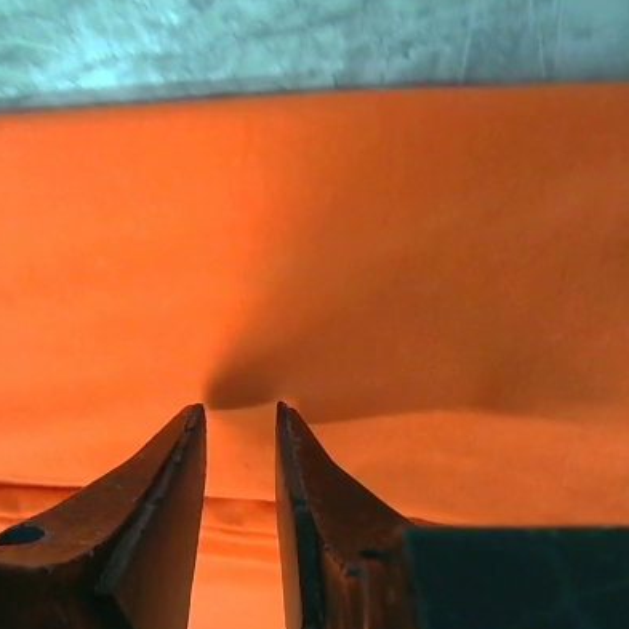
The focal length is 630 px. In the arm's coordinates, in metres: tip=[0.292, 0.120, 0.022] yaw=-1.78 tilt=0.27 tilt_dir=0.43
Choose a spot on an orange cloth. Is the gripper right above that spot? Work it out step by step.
Orange cloth: at (495, 288)
Where the gripper would land: (241, 408)
Error right in the picture ≈ 0.052 m
Error up in the picture ≈ 0.039 m
Picture right, in the arm's axes = (cos(yaw), sin(yaw)) = (cos(-1.78), sin(-1.78)) = (-0.208, -0.978)
Picture up, in the arm's axes = (-sin(yaw), cos(yaw)) = (0.978, -0.208)
Move = error right × picture right + error up × picture up = 0.052 × (-0.208, -0.978) + 0.039 × (0.978, -0.208) = (0.027, -0.059) m
New position = tip + move = (0.292, 0.120) + (0.027, -0.059) = (0.319, 0.061) m
Distance to move = √(0.027² + (-0.059)²) = 0.065 m
Lined up (within 0.02 m)? 0.065 ≥ 0.02, so no
